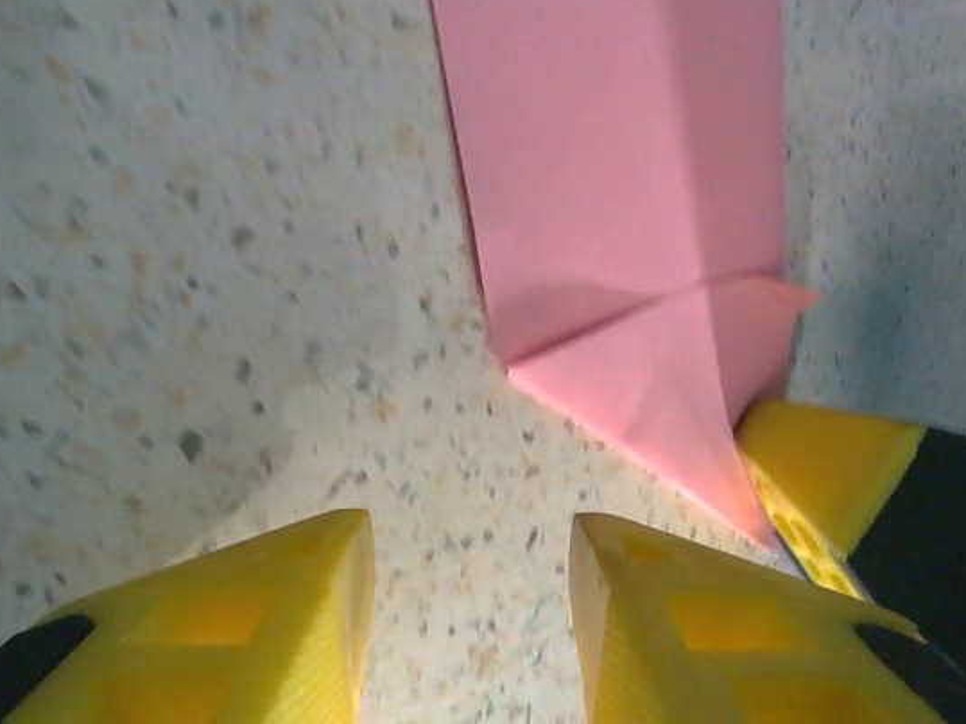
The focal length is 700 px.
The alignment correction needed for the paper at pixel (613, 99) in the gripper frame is three centimetres to the right and four centimetres up.
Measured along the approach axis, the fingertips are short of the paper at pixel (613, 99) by seven centimetres.
